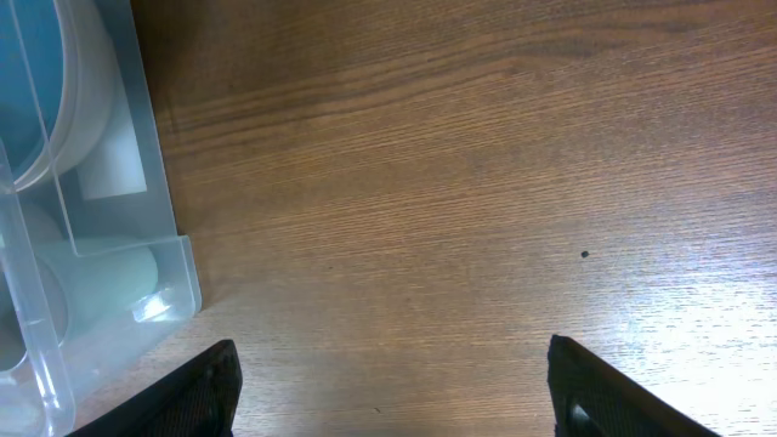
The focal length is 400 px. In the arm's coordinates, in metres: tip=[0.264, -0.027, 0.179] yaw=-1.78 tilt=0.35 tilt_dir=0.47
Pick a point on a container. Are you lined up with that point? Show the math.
Container: at (74, 115)
Going straight down, the gripper lands at: (447, 227)
Offset right in the picture ≈ -0.246 m
Offset up in the picture ≈ 0.076 m
Picture right, in the arm's axes = (cos(yaw), sin(yaw)) = (cos(-1.78), sin(-1.78)) = (-0.208, -0.978)
Picture up, in the arm's axes = (-sin(yaw), cos(yaw)) = (0.978, -0.208)
Move = offset right * picture right + offset up * picture up = -0.246 * (-0.208, -0.978) + 0.076 * (0.978, -0.208) = (0.125, 0.225) m
Target = tip + move = (0.264, -0.027) + (0.125, 0.225) = (0.389, 0.198) m
Distance to move = sqrt(0.125^2 + 0.225^2) = 0.257 m
Lined up (within 0.02 m)? 0.257 >= 0.02, so no
